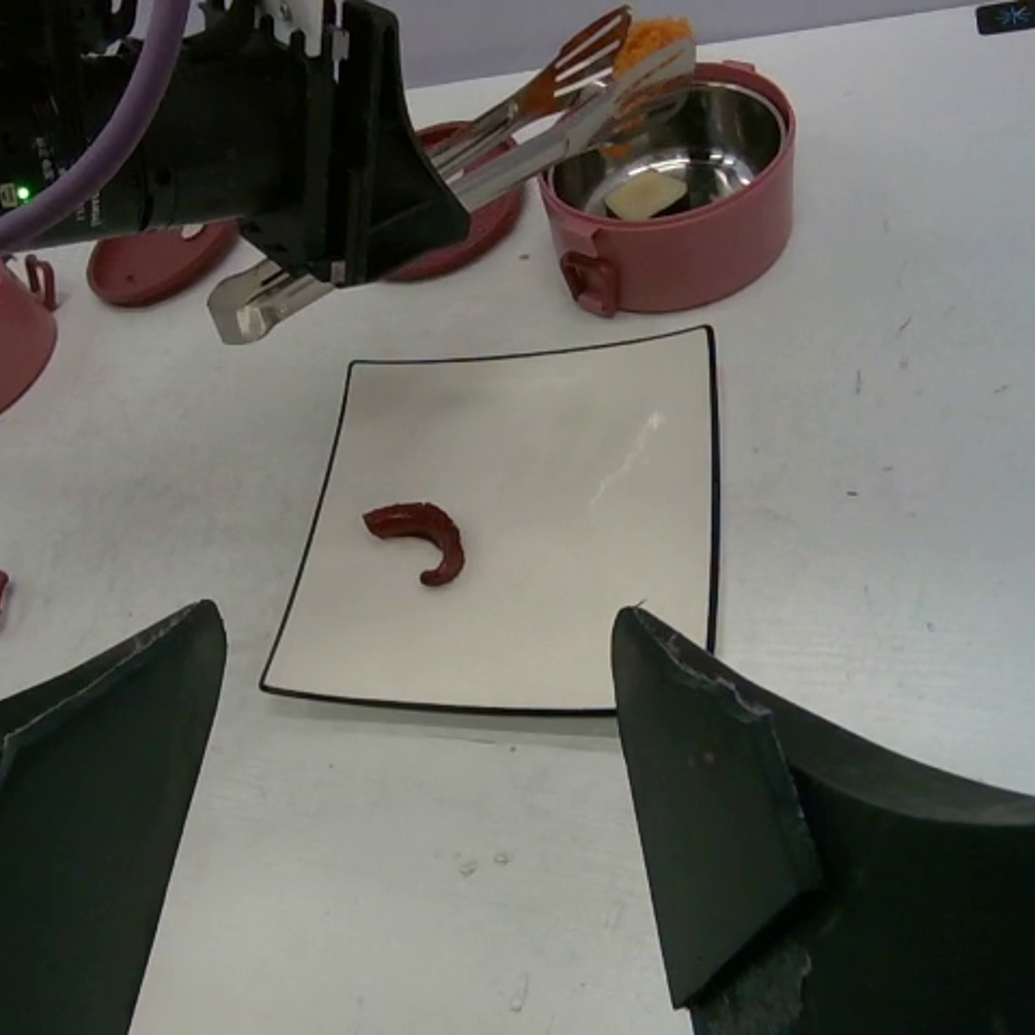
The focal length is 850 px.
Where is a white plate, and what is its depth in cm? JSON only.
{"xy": [572, 462], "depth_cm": 44.9}
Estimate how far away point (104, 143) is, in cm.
25.3
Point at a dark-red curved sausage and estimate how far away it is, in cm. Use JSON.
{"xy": [430, 522], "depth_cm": 44.1}
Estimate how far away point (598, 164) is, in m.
0.54
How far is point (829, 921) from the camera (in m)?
0.07
